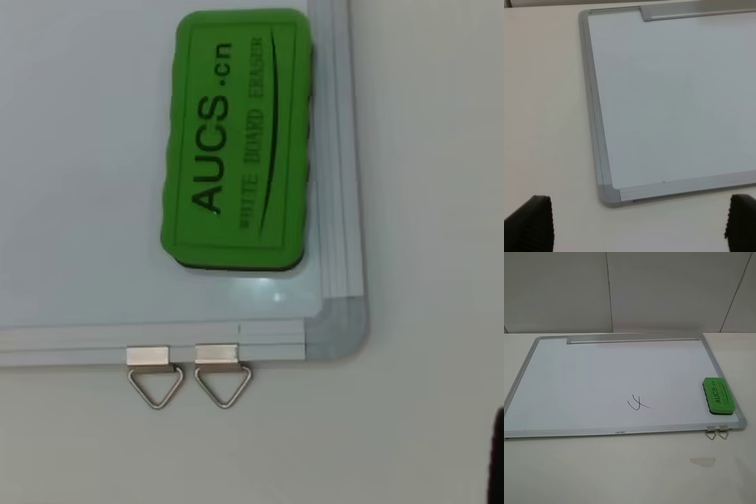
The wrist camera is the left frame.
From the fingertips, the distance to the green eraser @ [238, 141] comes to 224 mm.
